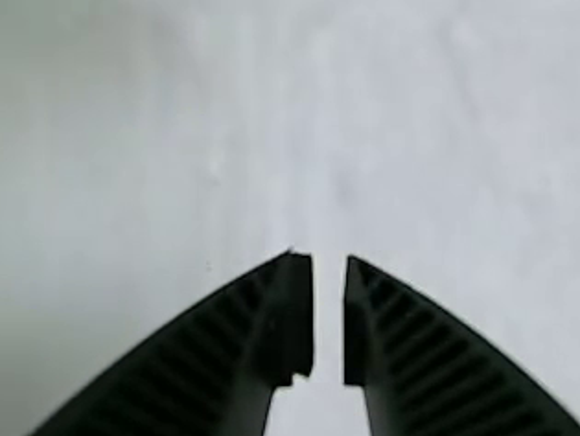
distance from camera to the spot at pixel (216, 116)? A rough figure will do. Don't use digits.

Seven inches

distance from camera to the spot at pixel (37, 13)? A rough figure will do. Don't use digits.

Seven inches

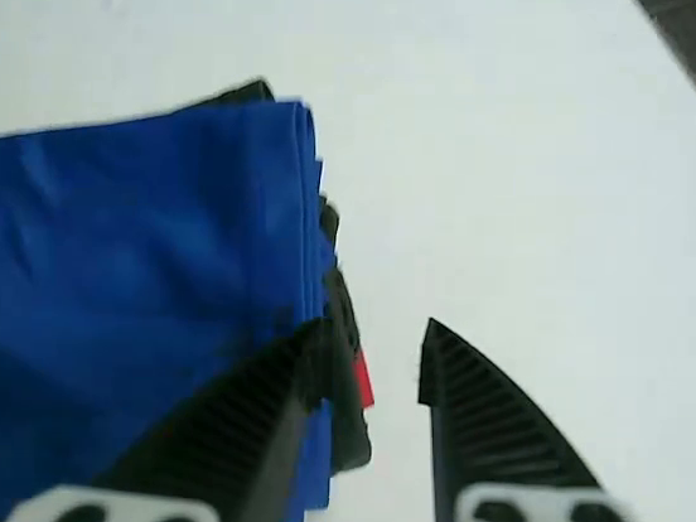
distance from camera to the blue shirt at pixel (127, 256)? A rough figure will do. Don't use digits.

Eight inches

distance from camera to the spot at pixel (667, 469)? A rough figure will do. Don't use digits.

Ten inches

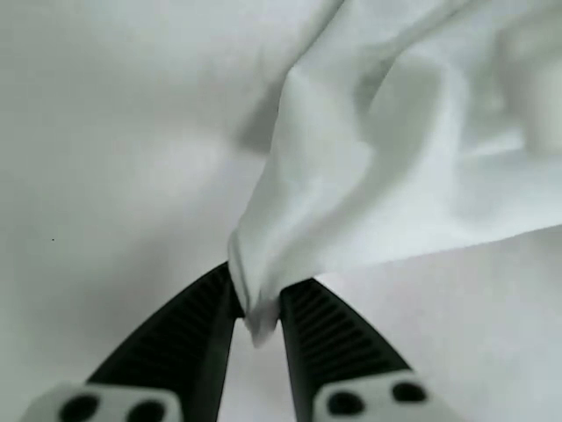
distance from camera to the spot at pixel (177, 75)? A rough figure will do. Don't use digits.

Seven inches

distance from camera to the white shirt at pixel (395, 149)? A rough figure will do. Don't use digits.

Seven inches

